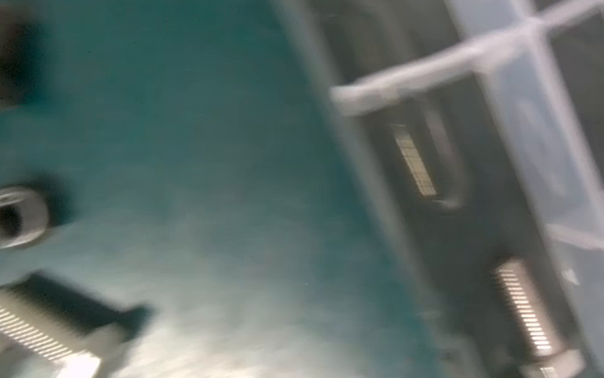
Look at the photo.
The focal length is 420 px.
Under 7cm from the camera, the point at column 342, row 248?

No.

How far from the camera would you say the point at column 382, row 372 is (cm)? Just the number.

18.3

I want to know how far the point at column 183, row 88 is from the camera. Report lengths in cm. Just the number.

18.8

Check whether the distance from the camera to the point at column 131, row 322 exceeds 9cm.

Yes.

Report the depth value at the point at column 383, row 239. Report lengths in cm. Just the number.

18.0

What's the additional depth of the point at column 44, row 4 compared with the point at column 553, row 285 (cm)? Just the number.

2.7

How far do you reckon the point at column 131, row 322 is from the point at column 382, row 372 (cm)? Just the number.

10.8

